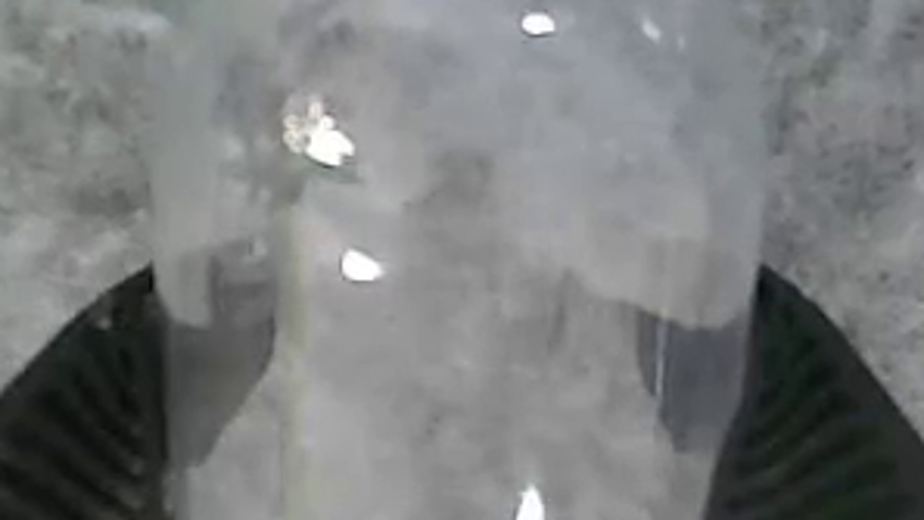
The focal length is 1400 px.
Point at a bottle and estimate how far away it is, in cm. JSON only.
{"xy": [458, 163], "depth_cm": 11.2}
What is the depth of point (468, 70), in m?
0.110
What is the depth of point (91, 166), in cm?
12.3
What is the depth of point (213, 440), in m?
0.119
